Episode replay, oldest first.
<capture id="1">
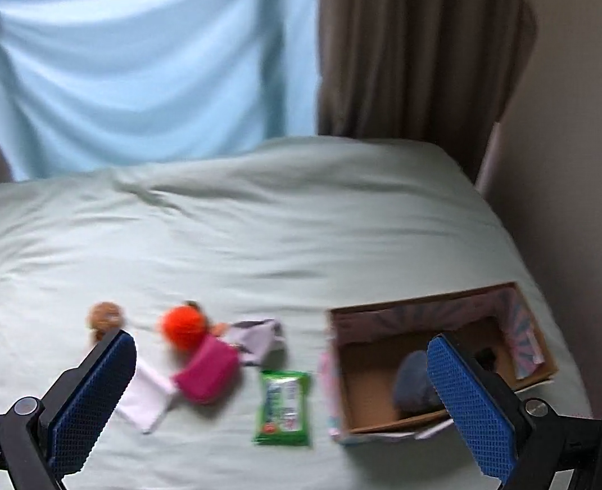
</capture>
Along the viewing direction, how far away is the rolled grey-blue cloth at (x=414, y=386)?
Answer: 0.416m
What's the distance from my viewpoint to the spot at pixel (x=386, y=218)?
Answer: 0.721m
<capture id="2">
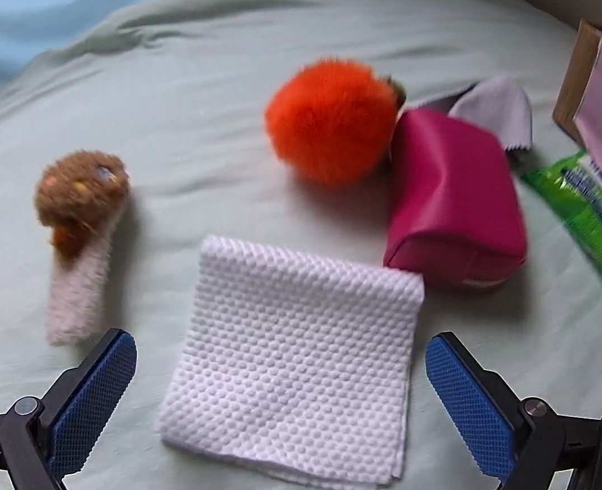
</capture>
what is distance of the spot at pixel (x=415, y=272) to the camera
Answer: 0.151m
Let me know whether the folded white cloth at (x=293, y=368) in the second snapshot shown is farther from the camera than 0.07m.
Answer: yes
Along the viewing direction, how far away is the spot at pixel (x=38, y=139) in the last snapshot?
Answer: 0.260m
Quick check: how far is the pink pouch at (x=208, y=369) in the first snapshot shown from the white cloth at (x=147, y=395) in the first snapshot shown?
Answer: 0.114m
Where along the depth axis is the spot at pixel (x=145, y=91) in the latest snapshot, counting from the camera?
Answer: 0.289m
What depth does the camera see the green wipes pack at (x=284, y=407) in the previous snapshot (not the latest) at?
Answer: 0.448m
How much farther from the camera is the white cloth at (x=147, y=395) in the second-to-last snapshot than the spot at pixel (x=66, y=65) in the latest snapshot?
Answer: 0.097m
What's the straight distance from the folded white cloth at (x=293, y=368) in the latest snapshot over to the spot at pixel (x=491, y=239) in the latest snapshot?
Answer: 0.100m
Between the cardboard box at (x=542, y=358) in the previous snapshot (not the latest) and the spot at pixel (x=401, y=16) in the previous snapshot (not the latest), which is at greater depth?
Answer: the spot at pixel (x=401, y=16) in the previous snapshot (not the latest)
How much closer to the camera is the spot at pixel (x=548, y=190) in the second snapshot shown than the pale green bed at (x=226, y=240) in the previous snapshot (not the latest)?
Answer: 0.502m
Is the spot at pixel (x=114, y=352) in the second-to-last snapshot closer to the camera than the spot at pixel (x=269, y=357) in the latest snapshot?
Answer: yes
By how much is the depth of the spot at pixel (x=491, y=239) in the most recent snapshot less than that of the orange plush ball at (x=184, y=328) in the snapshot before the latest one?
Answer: 0.362m
